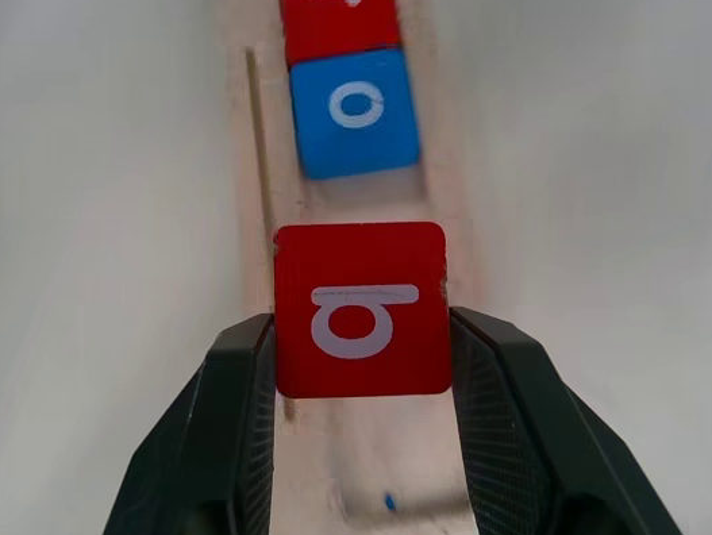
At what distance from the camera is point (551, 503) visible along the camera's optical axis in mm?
59

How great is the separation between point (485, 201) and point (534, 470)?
0.303ft

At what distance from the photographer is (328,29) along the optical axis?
13.2 centimetres

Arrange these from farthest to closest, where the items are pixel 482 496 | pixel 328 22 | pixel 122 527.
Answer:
pixel 328 22
pixel 482 496
pixel 122 527

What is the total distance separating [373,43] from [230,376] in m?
0.093

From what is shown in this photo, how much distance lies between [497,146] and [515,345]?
0.084 meters

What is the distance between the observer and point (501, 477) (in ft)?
0.234

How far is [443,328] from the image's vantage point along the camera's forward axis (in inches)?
3.84

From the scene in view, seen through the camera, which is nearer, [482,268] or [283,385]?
[283,385]

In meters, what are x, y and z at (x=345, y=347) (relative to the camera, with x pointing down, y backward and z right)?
(0.015, -0.097, -0.002)

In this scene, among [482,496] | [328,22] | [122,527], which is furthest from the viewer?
[328,22]

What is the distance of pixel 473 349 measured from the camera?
85 millimetres

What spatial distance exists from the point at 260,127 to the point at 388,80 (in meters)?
0.036

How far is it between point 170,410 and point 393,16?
4.26 inches

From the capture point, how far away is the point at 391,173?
5.67 inches

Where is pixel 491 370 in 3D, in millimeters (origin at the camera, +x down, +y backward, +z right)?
(15, -75, 19)

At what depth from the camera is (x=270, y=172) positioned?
5.49 inches

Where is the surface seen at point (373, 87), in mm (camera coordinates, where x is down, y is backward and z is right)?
(-43, -129, 4)

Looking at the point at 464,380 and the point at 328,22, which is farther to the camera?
the point at 328,22

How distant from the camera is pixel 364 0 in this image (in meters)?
0.133

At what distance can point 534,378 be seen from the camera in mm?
70

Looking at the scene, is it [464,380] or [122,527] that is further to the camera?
[464,380]
